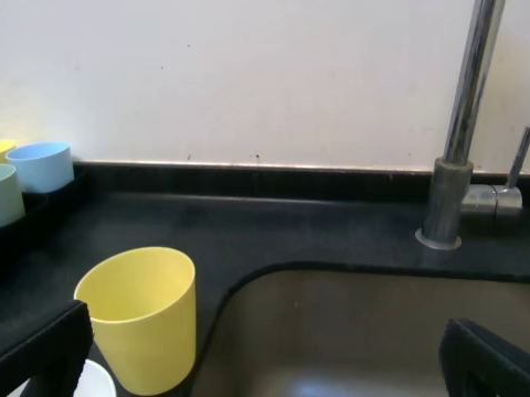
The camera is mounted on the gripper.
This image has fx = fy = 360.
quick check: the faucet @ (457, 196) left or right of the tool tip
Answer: Hmm, right.
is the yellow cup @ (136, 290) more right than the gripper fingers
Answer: no
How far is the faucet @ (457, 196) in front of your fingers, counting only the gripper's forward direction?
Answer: About 26.8cm along the axis.
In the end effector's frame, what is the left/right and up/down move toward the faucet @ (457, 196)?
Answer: You'd move 19.8cm right and 10.2cm down.
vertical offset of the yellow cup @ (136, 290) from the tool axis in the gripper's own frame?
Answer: Move the gripper 11.8cm down.
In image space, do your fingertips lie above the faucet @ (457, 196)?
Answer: No.
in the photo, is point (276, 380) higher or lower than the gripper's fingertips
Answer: Point (276, 380) is lower in the photo.
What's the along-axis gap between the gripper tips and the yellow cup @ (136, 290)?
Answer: That'd be 13.7cm.
